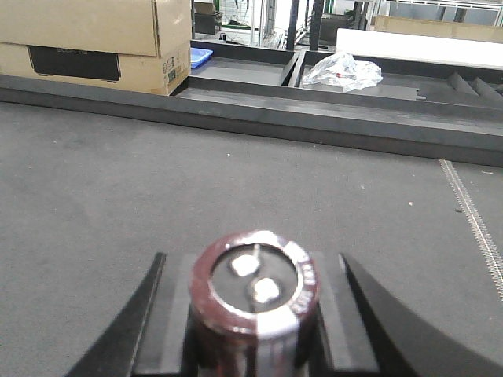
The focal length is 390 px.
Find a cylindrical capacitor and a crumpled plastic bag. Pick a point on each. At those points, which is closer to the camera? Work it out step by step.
Cylindrical capacitor: at (255, 302), depth ≈ 8.4 cm
Crumpled plastic bag: at (342, 71), depth ≈ 151.6 cm
Depths: 8.4 < 151.6
Closer: cylindrical capacitor
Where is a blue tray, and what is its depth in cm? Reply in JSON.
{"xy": [200, 56], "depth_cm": 182.0}
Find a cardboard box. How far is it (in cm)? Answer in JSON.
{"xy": [86, 35], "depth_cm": 94.9}
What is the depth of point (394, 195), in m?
0.794
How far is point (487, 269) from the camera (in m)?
0.626
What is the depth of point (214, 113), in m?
0.995
